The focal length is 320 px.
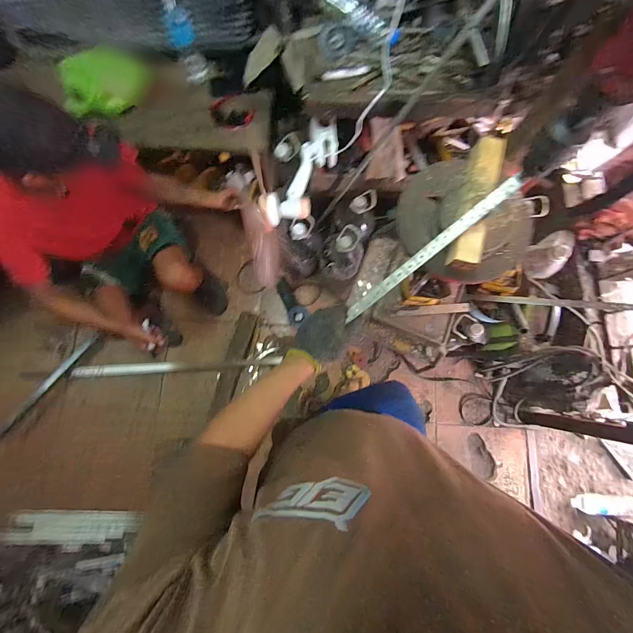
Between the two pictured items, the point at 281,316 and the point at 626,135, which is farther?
the point at 281,316

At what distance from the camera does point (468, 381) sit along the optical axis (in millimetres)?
1391

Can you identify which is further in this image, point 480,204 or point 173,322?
point 173,322

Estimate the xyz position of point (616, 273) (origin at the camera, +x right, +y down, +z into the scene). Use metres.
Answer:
(0.943, -0.135, 1.001)

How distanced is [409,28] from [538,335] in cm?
94.6

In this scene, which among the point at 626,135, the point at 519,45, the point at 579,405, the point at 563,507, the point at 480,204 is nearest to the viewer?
the point at 480,204

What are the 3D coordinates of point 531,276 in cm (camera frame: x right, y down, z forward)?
(72.1, -13.4, 106.6)

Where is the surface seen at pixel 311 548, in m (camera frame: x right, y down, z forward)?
(-0.003, 0.154, 0.212)

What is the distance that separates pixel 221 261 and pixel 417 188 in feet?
3.276

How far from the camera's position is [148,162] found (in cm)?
108.5

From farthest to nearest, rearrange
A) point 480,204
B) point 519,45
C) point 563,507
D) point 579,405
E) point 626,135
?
point 563,507 → point 579,405 → point 626,135 → point 519,45 → point 480,204

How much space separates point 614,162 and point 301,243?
1.044m

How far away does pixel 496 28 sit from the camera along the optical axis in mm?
676

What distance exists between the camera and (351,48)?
0.778 metres

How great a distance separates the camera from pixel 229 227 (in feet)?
4.485

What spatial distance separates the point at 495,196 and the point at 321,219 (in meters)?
0.812

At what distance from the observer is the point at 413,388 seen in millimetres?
1392

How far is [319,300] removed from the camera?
1423 mm

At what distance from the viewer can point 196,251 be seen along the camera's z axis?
1.322m

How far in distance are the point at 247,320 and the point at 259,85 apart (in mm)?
869

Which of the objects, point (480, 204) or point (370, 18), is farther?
point (370, 18)

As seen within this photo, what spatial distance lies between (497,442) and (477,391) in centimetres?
22.2

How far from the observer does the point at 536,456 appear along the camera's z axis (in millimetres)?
1326
